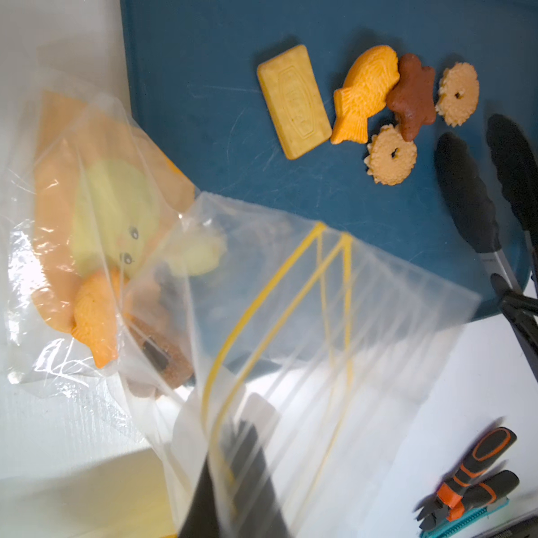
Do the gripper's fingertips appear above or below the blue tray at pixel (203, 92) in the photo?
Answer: Below
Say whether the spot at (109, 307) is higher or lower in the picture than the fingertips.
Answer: Higher
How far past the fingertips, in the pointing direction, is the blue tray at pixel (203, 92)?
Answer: Roughly 14.3 centimeters
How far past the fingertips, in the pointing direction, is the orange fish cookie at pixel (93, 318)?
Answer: Roughly 7.7 centimeters
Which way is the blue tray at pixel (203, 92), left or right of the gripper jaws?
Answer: Left
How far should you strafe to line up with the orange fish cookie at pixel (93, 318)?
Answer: 8.0 centimeters to the left
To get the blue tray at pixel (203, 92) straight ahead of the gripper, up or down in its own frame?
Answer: Up
